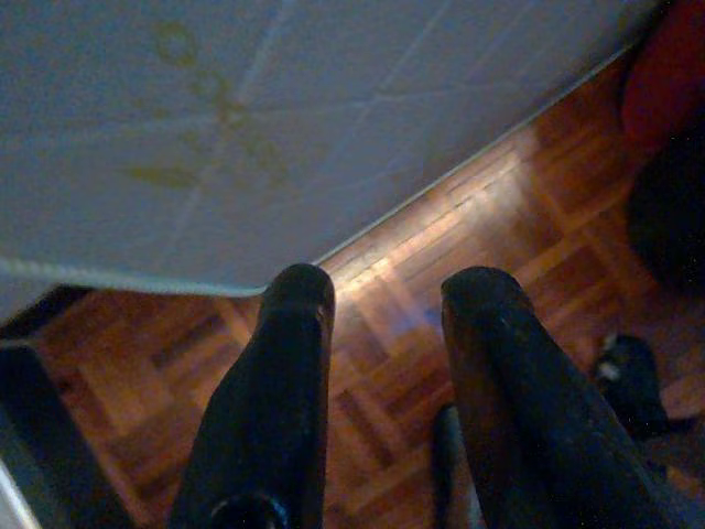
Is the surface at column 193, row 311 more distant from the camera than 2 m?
no
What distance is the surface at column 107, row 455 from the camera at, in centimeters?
Estimated at 66.6 cm.
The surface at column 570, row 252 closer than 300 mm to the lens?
no
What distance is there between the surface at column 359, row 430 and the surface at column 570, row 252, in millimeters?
My estimate is 395 mm.
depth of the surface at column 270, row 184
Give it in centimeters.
29.8 cm from the camera.
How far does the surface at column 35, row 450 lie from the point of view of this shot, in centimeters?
The depth is 59.5 cm.
